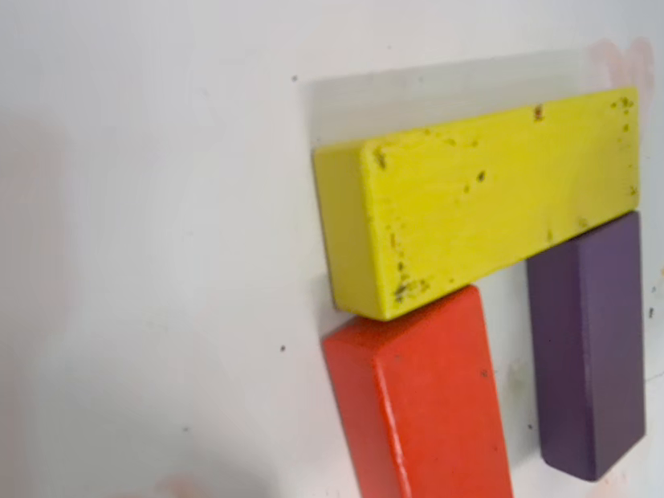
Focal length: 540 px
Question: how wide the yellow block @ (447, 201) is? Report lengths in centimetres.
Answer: about 3 cm

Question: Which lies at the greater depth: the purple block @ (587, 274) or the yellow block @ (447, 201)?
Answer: the purple block

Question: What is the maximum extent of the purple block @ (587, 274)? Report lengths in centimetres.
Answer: about 6 cm

